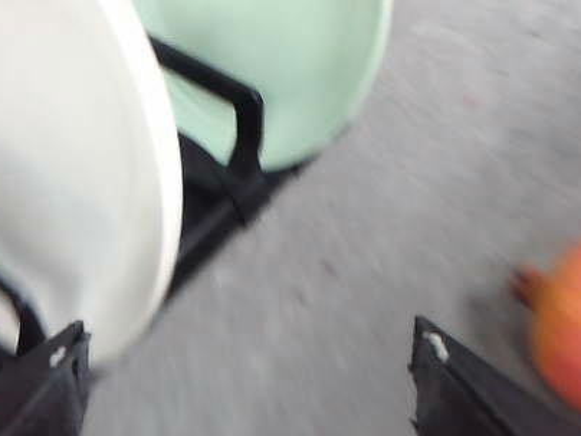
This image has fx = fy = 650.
pixel (121, 88) z-depth (cm) = 24
lens-to-pixel (153, 3) distance (cm) = 39
distant one of pixel (219, 194), pixel (479, 29) = pixel (479, 29)
pixel (483, 61) depth (from camera) (cm) = 46
measured depth of pixel (325, 369) (cm) = 32
pixel (351, 310) camera distance (cm) = 34
